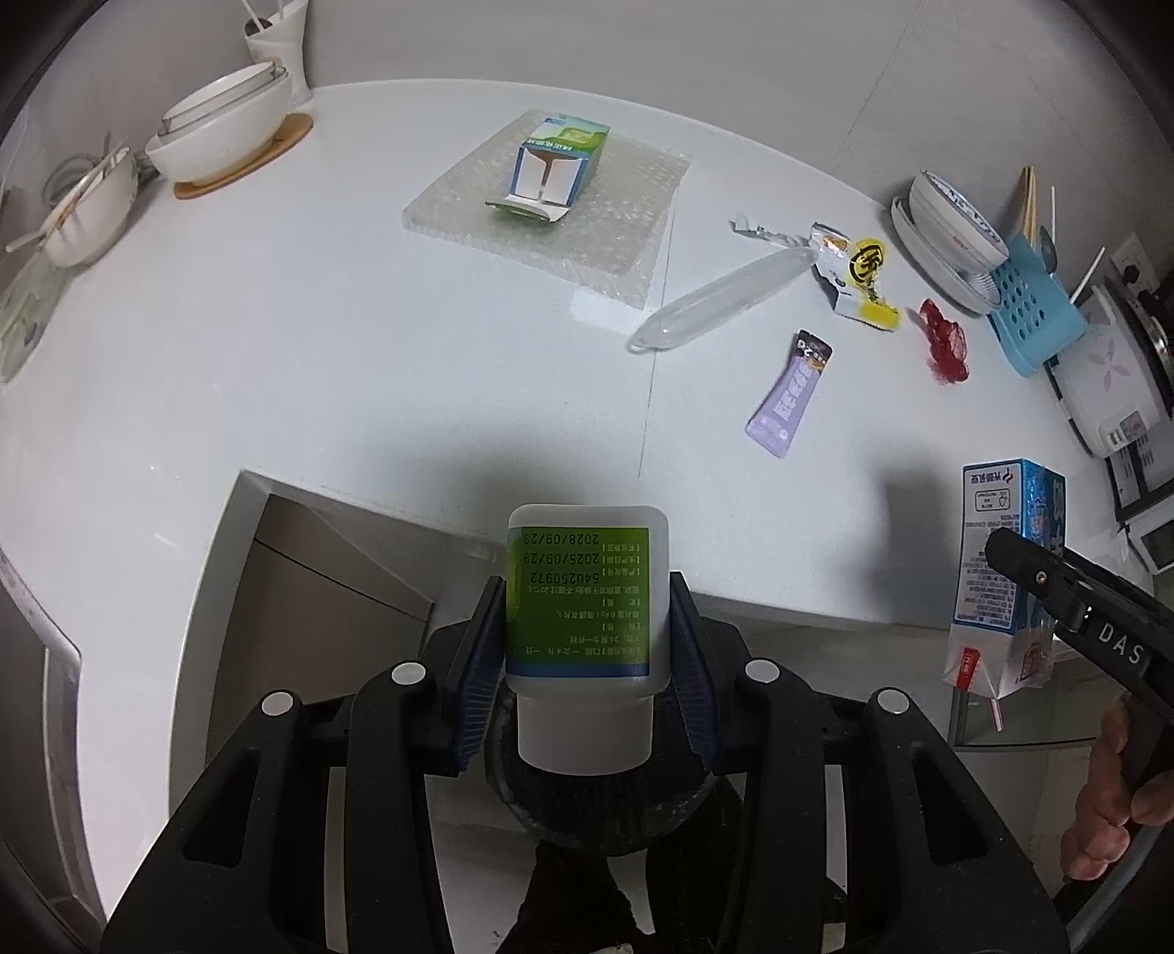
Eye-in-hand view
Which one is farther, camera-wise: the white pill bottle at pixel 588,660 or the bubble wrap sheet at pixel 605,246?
Probably the bubble wrap sheet.
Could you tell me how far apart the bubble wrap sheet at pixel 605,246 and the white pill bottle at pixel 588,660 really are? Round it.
About 11 inches, straight-line.
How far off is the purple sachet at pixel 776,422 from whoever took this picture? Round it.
Approximately 9 inches.
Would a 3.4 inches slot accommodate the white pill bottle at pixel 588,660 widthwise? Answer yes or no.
Yes.
